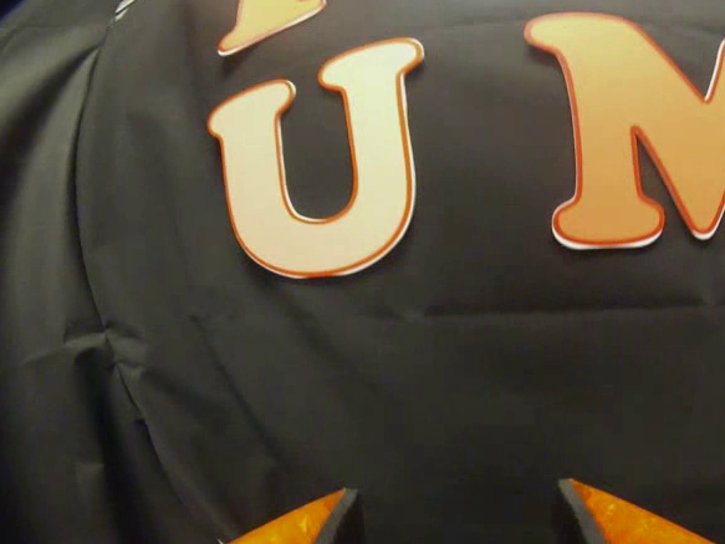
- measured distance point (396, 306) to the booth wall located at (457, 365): 0.108 meters.
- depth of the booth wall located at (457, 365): 0.452 meters.
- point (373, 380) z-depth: 0.501 meters.
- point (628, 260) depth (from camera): 0.359 meters.
